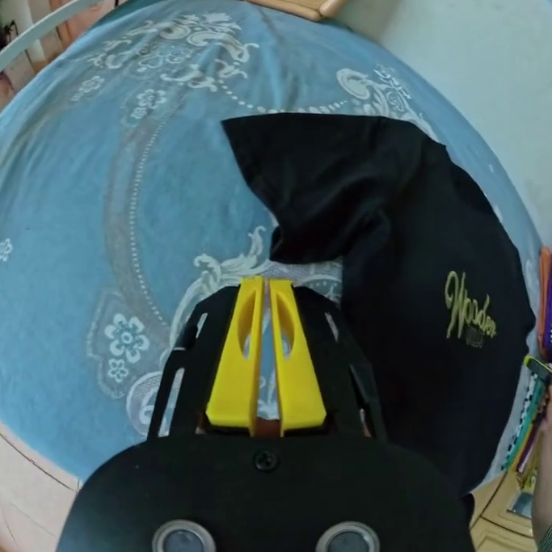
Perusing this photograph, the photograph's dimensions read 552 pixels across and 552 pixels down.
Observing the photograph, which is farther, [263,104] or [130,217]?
[263,104]

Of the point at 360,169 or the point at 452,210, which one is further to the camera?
the point at 452,210

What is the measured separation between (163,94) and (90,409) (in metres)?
0.499

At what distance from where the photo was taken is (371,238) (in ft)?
1.078

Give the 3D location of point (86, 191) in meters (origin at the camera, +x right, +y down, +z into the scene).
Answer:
(-0.263, -0.124, 0.239)

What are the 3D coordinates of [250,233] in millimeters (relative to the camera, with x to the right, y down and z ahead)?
(-33, -58, 303)

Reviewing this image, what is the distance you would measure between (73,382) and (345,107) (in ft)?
2.229

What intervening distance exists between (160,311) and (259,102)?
1.261ft

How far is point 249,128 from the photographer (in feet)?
1.062

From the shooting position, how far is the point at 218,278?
0.917 feet

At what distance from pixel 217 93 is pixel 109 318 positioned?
403 millimetres

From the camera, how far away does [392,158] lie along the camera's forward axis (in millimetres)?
396

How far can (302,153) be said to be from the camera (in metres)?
0.346

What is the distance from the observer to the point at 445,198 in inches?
17.42

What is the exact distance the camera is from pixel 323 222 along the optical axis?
0.327m

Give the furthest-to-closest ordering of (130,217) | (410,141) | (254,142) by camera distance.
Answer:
(410,141)
(254,142)
(130,217)

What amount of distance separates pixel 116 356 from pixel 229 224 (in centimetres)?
22.4

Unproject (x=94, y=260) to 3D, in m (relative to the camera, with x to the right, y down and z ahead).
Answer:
(-0.229, -0.023, 0.233)

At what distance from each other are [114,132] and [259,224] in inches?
11.13

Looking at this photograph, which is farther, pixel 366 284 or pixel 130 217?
pixel 366 284

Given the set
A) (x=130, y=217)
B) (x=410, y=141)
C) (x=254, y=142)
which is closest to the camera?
(x=130, y=217)

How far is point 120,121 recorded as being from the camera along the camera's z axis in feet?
0.874

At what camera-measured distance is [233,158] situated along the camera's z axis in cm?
31.3
